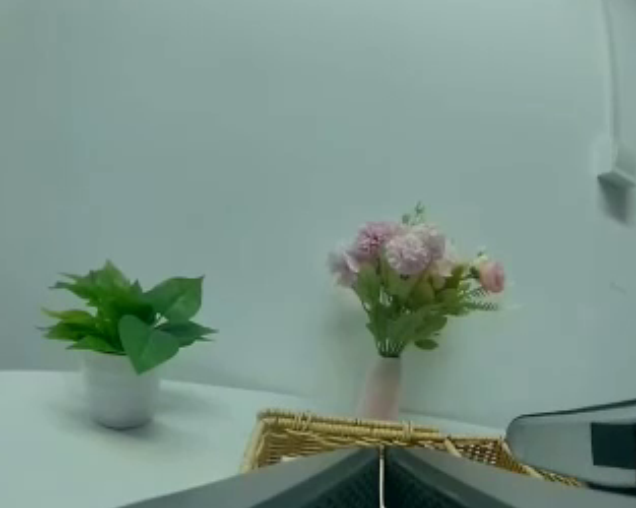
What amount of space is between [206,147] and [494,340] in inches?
25.10

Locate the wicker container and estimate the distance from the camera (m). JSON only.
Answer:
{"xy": [326, 435], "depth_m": 0.250}

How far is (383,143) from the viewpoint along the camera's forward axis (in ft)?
1.754

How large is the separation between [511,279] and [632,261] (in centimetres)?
36.6

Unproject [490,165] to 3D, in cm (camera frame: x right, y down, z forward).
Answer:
(32.0, -17.9, 52.2)

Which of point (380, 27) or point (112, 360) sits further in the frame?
point (380, 27)

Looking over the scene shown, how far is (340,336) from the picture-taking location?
51.4 cm

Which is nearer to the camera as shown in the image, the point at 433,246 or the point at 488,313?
the point at 433,246

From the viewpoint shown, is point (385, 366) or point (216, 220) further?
point (216, 220)

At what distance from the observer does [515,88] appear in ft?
1.748

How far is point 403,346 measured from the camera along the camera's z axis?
1.311ft

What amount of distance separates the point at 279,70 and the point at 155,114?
24.5 cm

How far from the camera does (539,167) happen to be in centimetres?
51.7

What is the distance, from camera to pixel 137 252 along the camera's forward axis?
1.777 feet

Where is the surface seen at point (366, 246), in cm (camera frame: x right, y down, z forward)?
(5.6, -0.9, 35.6)

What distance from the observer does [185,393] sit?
45.5 centimetres

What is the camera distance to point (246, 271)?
530 mm

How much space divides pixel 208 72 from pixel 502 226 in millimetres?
631
